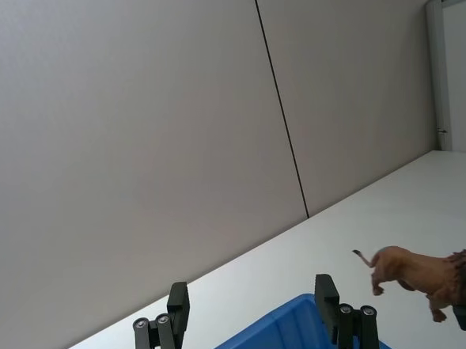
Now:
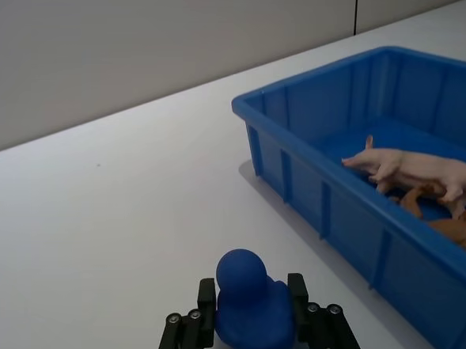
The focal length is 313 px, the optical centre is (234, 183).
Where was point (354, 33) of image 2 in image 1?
[307, 216]
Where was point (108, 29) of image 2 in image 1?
[84, 271]
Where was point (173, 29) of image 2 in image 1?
[142, 255]
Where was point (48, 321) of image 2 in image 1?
out of view
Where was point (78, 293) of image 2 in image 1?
out of view
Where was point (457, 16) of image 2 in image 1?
[393, 189]
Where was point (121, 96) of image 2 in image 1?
[98, 321]
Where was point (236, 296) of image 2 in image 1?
out of view
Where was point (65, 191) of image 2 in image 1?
out of view
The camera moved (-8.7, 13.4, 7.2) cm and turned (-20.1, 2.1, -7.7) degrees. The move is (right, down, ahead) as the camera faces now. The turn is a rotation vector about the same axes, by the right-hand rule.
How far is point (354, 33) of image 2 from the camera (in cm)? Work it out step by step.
In image 1: (307, 216)
Lens distortion: small
Corrected for the turn = (307, 216) rotated by (20.1, -2.1, 7.7) degrees = (299, 114)
Parallax in y = 114 - 33 = 81 px
Pixels from centre = 114 - 183 = -69 px
Depth = (focal length * move down - pixels from centre * move ahead) / parallax = (313 * 13.4 - (-69) * 7.2) / 81 = (4194.2 - (-496.8)) / 81 = 4691 / 81 = 57.9 cm
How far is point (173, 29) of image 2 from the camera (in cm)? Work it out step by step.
In image 1: (142, 255)
Lens distortion: small
Corrected for the turn = (142, 255) rotated by (20.1, -2.1, 7.7) degrees = (129, 130)
Parallax in y = 130 - 29 = 101 px
Pixels from centre = 130 - 183 = -53 px
Depth = (focal length * move down - pixels from centre * move ahead) / parallax = (313 * 13.4 - (-53) * 7.2) / 101 = (4194.2 - (-381.6)) / 101 = 4575.8 / 101 = 45.3 cm
